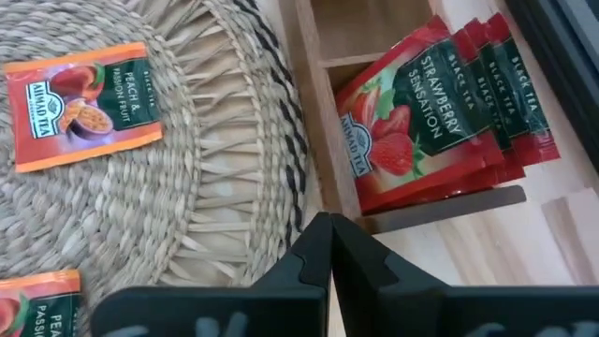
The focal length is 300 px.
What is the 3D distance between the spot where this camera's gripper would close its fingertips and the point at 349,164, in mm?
34

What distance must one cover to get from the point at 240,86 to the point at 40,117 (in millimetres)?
110

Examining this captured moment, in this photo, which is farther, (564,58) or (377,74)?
(564,58)

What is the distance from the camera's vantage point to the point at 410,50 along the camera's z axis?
0.131 meters

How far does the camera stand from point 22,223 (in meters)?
0.155

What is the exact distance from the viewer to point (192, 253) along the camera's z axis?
6.24 inches

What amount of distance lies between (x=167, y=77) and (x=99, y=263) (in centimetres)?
11.0

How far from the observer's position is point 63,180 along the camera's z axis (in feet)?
0.531

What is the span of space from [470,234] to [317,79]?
0.127m

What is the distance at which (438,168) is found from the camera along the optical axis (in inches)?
4.74

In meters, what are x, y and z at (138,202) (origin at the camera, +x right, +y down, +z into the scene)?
(-0.088, 0.018, 0.163)

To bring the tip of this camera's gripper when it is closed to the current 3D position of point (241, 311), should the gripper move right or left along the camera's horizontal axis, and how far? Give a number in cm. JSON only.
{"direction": "left", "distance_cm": 1.7}

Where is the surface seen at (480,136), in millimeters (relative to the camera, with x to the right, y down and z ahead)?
(67, -12, 113)

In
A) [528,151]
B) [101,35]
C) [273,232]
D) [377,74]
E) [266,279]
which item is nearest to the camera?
[266,279]

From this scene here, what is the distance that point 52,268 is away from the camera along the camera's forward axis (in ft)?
0.492

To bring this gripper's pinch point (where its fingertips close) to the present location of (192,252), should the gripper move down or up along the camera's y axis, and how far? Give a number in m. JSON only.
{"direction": "down", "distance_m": 0.025}

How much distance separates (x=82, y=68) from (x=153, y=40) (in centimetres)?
4.4

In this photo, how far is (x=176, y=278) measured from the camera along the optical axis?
0.507 feet

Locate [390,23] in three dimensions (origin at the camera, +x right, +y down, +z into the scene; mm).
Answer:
(59, -95, 197)

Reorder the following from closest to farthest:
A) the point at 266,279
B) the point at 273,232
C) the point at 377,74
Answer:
the point at 266,279
the point at 377,74
the point at 273,232

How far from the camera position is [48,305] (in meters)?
0.142

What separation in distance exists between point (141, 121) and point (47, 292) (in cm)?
9.5

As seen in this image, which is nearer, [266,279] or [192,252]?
[266,279]

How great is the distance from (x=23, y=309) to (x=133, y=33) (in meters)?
0.160

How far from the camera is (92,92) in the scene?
172 mm

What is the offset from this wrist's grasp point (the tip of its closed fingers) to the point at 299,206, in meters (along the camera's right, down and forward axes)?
(-0.011, 0.002, 0.061)
